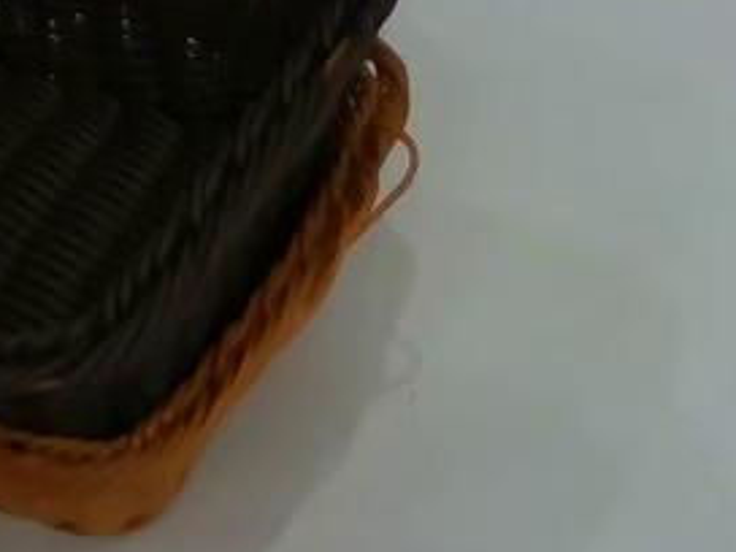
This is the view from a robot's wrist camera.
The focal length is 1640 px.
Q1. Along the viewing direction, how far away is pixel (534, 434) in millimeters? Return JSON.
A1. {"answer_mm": 534}

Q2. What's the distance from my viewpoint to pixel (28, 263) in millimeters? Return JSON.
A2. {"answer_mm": 560}

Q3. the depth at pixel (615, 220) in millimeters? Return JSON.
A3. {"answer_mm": 590}

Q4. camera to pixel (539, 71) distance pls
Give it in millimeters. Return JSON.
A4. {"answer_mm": 634}

